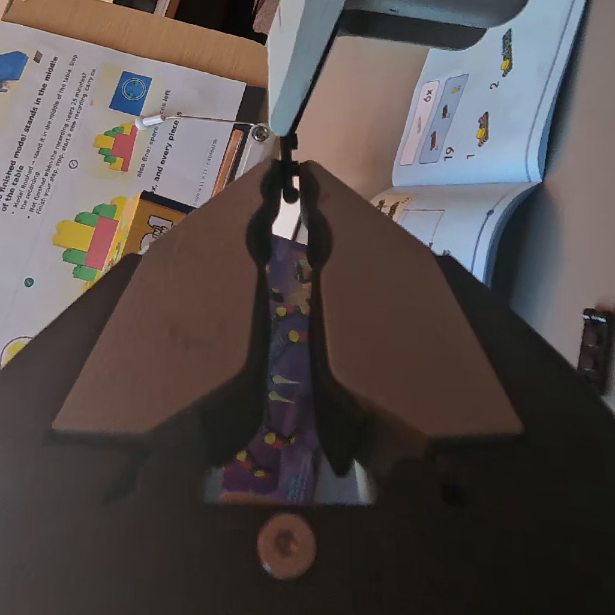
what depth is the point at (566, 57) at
approx. 20 cm
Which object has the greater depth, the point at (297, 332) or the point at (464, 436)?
the point at (297, 332)
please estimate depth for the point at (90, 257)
approx. 33 cm
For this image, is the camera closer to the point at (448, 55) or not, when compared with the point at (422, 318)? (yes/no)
no
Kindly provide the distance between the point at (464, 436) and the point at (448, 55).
approx. 27 cm
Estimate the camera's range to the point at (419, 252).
approx. 10 cm
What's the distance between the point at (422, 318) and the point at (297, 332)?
approx. 20 cm
